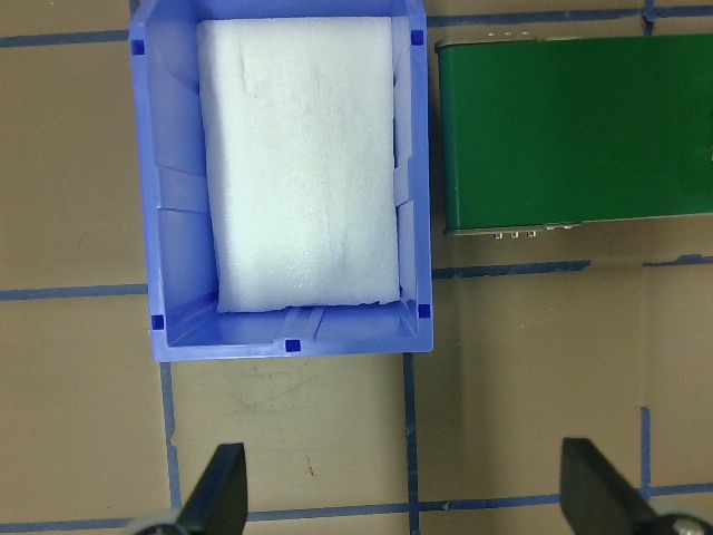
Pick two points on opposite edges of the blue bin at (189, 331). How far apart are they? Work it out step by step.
Actual size ~ 20.0 cm
Edge pixels: (142, 181), (427, 174)
Size in pixels = sqrt((427 - 142)**2 + (181 - 174)**2) = 285 px
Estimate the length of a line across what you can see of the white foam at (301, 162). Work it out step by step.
Actual size ~ 16.6 cm
Edge pixels: (207, 167), (392, 158)
Size in pixels = sqrt((392 - 207)**2 + (167 - 158)**2) = 185 px
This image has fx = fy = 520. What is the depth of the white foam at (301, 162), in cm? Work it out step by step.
Depth = focal length * actual size / size in pixels = 520 * 16.6 / 185 = 46.7 cm
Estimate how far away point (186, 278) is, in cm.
41.3
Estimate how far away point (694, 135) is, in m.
0.433
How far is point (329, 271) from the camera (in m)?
0.473
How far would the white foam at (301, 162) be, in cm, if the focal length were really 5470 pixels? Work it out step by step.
Depth = focal length * actual size / size in pixels = 5470 * 16.6 / 185 = 490.8 cm
